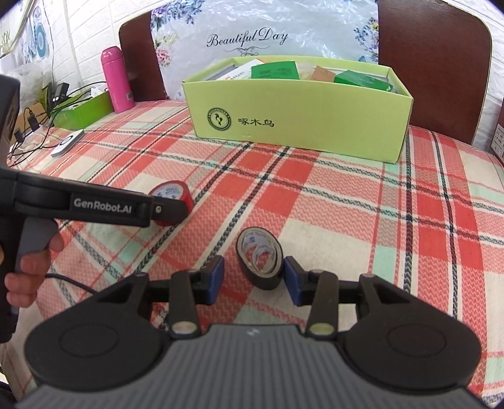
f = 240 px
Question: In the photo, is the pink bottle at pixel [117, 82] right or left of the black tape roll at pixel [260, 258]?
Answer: Left.

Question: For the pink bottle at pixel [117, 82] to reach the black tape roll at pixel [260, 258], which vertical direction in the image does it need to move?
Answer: Down.

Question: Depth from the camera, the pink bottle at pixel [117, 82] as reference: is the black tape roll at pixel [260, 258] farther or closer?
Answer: Closer.

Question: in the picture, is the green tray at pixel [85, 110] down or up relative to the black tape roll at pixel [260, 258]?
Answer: Up.

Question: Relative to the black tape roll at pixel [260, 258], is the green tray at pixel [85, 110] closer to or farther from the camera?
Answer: Farther.

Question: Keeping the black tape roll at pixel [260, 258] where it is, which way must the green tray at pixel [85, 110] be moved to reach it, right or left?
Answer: Right.

